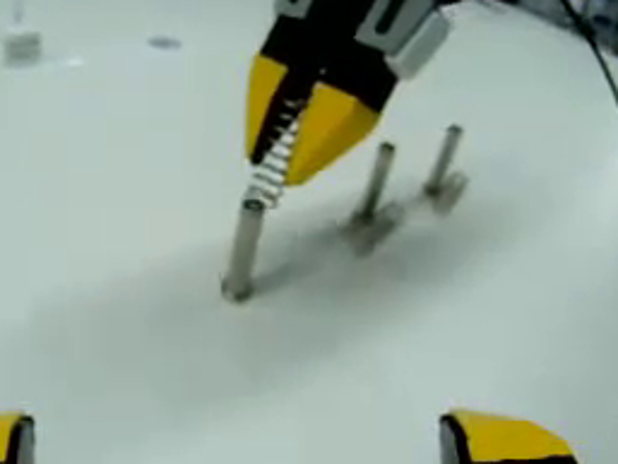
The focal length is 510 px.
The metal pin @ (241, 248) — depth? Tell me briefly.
Somewhere near 240 mm.
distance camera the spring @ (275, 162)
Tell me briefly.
Close to 228 mm.
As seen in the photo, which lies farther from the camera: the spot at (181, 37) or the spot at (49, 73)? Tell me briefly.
The spot at (181, 37) is further away.
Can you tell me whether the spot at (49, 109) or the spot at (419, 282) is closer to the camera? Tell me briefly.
Going with the spot at (419, 282).
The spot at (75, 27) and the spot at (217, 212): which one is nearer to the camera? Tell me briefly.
The spot at (217, 212) is the nearer one.
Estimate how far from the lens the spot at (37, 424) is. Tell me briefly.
176 mm from the camera.
